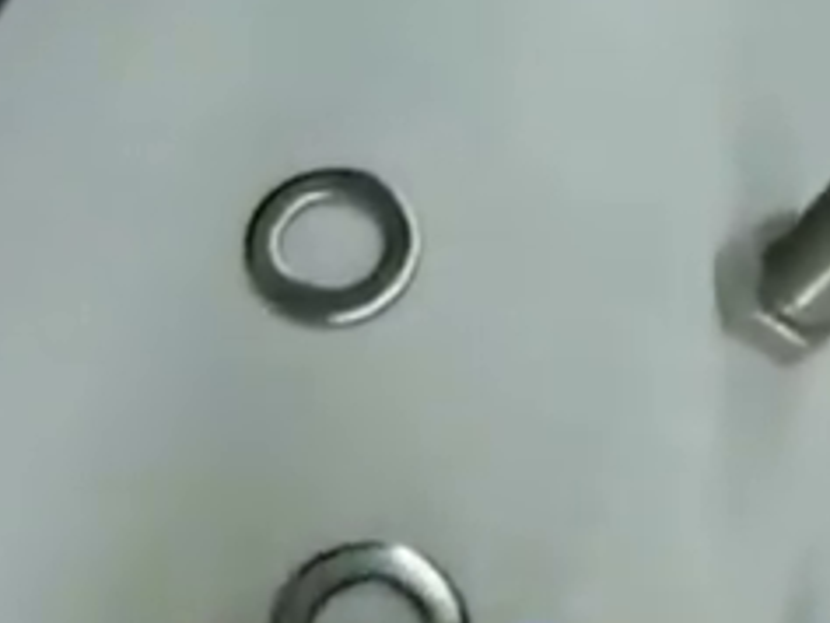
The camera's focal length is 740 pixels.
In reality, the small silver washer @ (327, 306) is 3.6 centimeters wide.
